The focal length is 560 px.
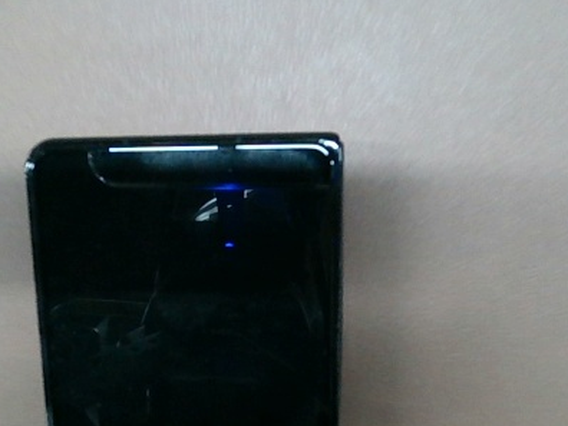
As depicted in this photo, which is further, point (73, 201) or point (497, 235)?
point (497, 235)

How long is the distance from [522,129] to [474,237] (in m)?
0.028

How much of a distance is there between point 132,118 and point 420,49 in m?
0.072

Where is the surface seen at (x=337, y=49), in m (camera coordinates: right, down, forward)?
(0.013, -0.039, 0.138)

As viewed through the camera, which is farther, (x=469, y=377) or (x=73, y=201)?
(x=469, y=377)

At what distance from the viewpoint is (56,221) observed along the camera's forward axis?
12.1cm

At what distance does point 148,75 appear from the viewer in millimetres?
137

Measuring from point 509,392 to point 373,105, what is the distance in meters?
0.084

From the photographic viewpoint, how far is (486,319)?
14.8 centimetres

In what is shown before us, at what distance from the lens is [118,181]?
11.9 cm

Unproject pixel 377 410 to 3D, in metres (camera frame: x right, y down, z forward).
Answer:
(0.026, 0.054, 0.151)

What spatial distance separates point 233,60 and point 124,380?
0.081 meters

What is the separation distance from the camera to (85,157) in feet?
0.389

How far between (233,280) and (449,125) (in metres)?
0.065

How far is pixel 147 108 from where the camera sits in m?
0.138

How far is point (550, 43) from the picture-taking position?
139 mm

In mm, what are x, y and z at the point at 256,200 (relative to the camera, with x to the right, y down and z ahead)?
(-6, -3, 120)

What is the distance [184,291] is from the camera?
0.123 meters

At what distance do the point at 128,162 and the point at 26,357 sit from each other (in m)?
0.069

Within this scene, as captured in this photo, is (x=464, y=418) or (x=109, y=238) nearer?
(x=109, y=238)

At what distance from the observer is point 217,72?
138 millimetres
